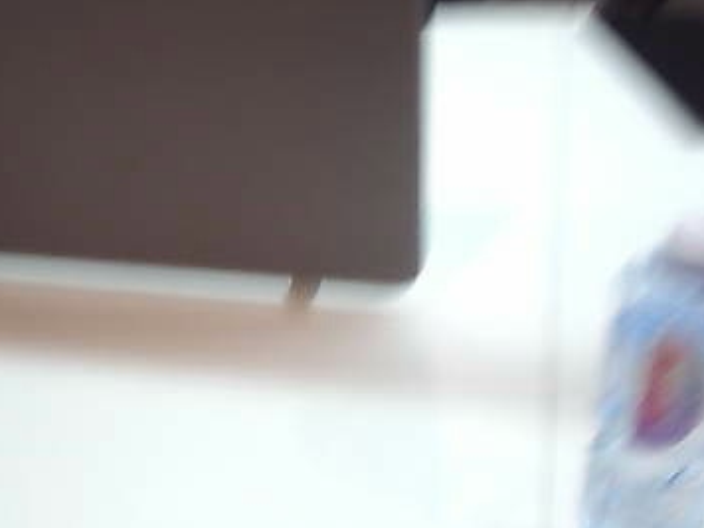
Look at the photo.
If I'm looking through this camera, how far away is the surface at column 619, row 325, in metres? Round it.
0.43
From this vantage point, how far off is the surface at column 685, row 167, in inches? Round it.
38
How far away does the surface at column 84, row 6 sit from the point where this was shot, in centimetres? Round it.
62
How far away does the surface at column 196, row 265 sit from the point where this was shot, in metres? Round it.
0.74
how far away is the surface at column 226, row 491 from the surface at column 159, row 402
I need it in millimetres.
113
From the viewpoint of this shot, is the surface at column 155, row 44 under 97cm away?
yep
